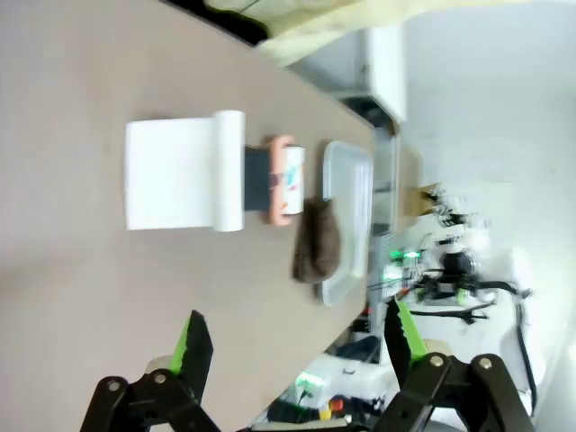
- the cloth longest dimension (inches): 6
- less depth (the cloth vs the table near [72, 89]): table
